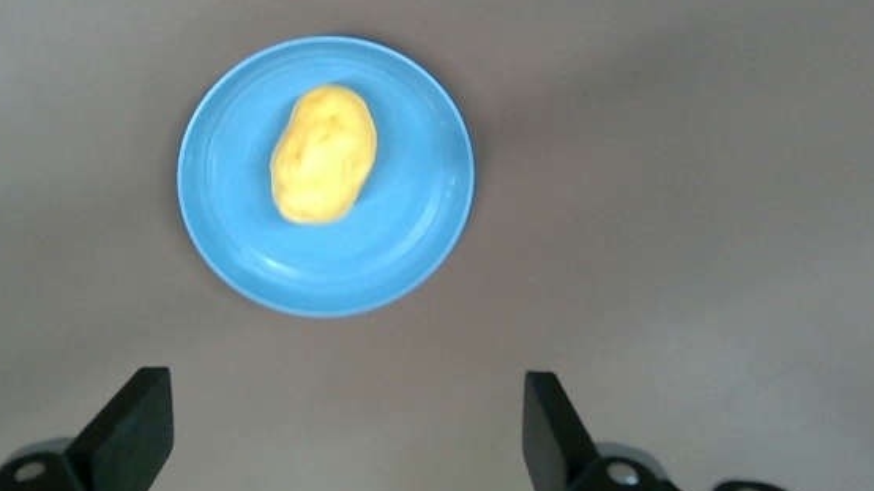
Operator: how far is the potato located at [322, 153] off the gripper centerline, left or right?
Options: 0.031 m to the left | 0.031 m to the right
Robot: 0.031 m to the left
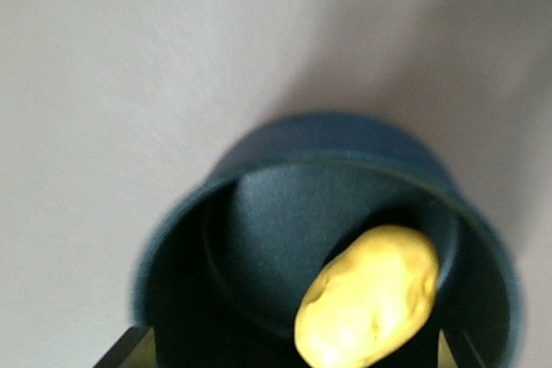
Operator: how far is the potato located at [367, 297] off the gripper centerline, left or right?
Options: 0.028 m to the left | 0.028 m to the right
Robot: 0.028 m to the right
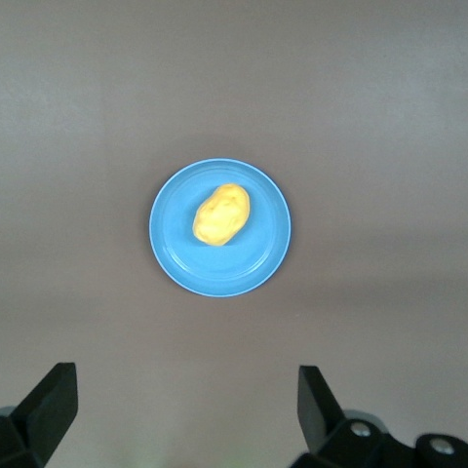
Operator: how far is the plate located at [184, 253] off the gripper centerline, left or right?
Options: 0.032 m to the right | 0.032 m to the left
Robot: 0.032 m to the left
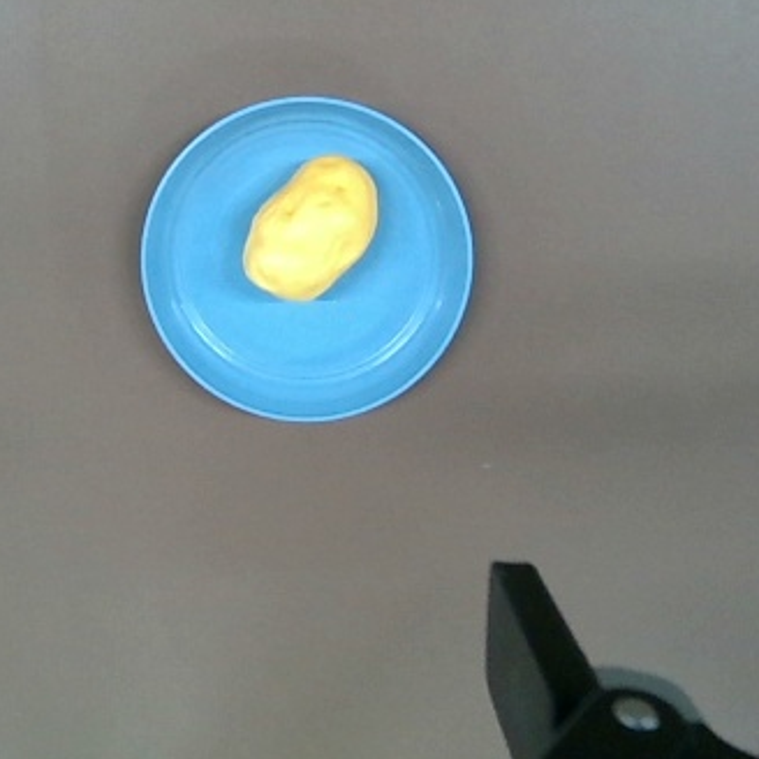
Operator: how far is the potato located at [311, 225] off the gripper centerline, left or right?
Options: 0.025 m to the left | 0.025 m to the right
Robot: 0.025 m to the right
